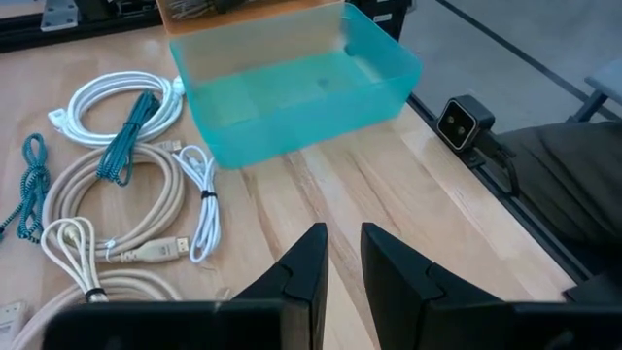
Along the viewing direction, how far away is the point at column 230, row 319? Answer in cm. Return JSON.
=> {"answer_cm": 3.5}
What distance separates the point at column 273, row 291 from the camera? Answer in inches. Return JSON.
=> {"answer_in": 2.4}
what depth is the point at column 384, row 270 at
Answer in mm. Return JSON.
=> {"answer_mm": 80}
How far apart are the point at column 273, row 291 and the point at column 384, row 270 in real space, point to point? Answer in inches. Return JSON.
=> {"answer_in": 1.3}
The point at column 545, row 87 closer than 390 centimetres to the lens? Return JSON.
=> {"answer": true}
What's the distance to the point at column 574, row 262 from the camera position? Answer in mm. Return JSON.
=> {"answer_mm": 279}
